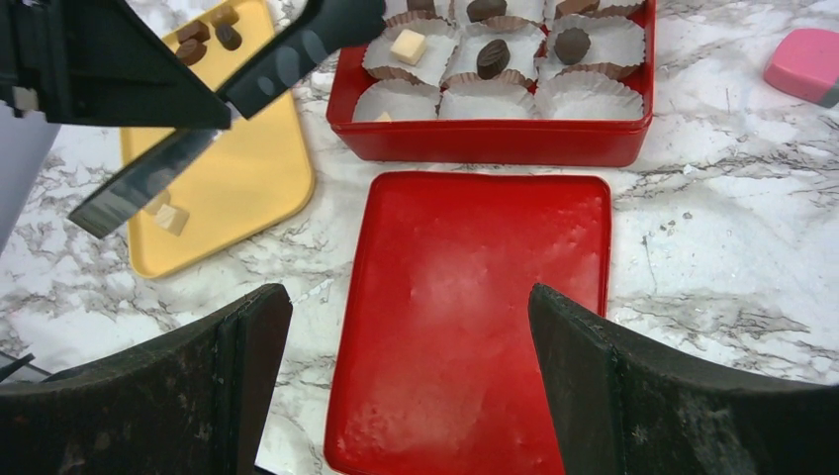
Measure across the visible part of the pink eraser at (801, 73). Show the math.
Physical span ≈ 5.0 cm
Endpoints: (801, 29), (801, 98)
Span in pixels = 98 - 29 = 69 px
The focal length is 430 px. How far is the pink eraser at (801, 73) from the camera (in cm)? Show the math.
Depth = focal length · physical span / span in pixels = 430 · 5.0 / 69 = 31.2 cm
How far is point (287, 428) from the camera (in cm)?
35.9
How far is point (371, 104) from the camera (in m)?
0.408
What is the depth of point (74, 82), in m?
0.196
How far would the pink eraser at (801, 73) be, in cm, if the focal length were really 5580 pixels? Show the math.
Depth = focal length · physical span / span in pixels = 5580 · 5.0 / 69 = 404.3 cm
